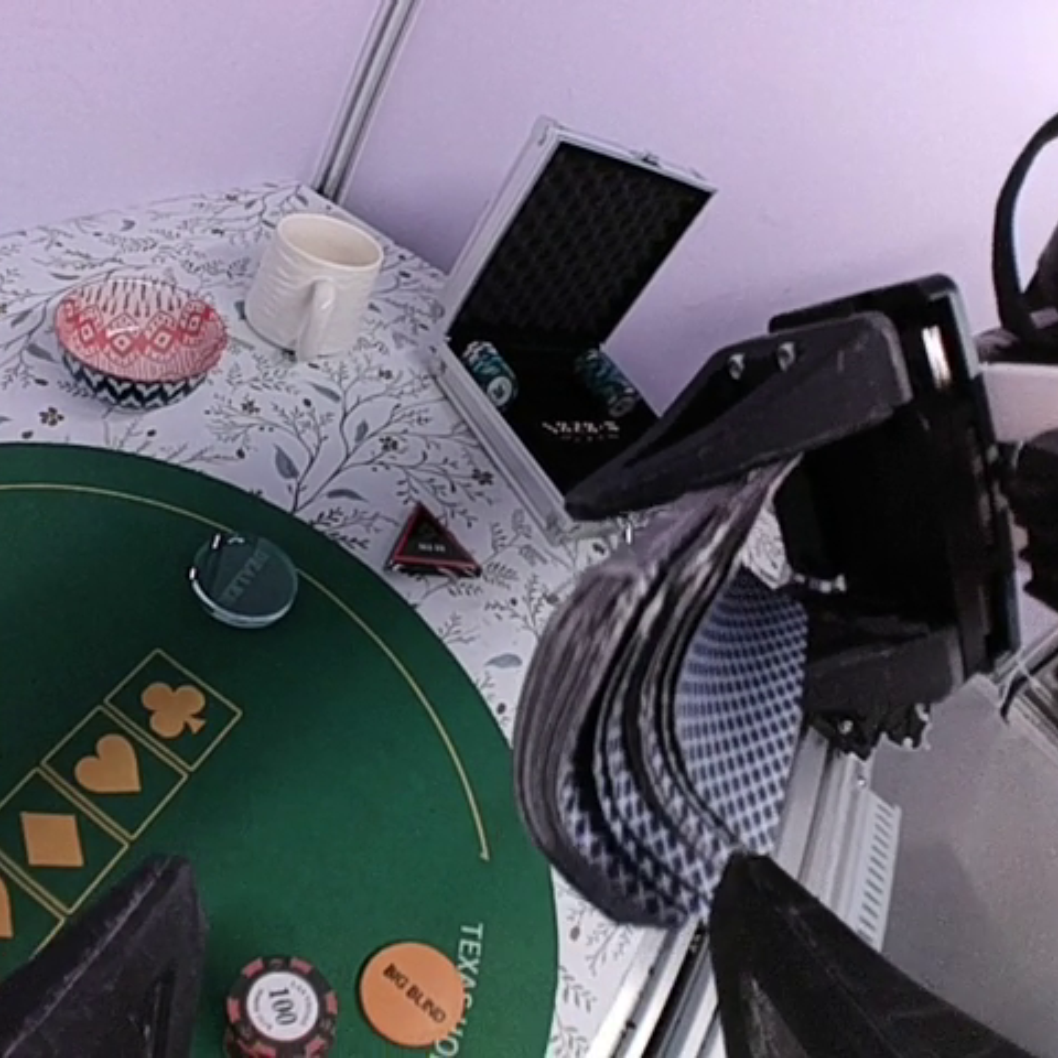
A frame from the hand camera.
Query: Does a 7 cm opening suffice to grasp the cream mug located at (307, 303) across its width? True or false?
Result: False
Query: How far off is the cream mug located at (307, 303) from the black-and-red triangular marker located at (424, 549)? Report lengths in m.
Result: 0.22 m
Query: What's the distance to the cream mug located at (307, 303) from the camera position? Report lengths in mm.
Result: 546 mm
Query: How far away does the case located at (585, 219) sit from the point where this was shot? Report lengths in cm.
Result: 58 cm
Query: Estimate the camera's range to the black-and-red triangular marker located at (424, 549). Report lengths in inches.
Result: 19 in
